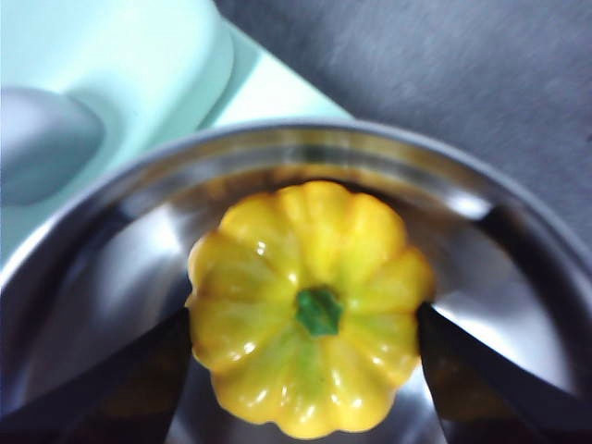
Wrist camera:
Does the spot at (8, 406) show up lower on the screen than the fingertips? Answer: Yes
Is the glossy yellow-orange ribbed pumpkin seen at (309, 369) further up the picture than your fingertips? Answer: No
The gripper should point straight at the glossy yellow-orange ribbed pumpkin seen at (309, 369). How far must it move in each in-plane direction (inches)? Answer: Right 0.0in, down 0.3in
